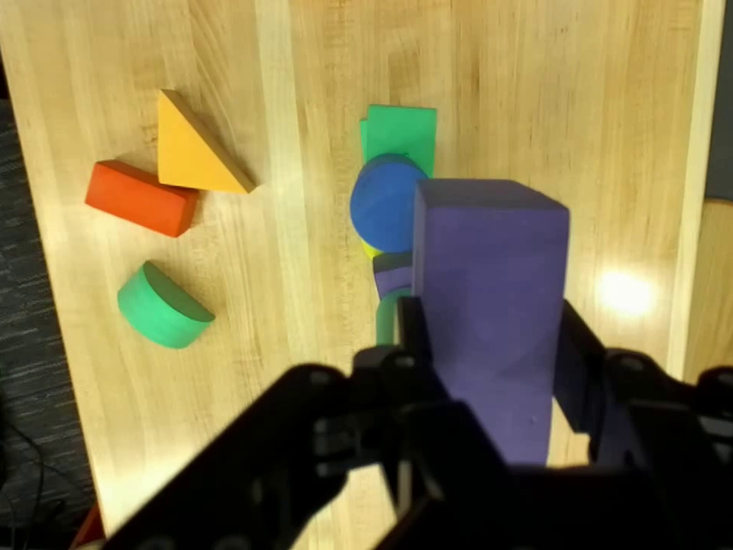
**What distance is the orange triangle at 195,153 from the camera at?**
Approximately 0.45 meters.

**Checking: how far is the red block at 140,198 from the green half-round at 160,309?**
I get 0.09 meters.

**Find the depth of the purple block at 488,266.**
About 0.15 meters from the camera.

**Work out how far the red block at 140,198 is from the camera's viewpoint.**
Approximately 0.46 meters.

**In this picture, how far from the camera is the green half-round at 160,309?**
Approximately 0.48 meters.

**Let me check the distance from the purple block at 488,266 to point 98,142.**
Somewhere around 0.44 meters.

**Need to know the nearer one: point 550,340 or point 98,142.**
Point 550,340 is in front.

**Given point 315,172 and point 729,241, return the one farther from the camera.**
Probably point 729,241.

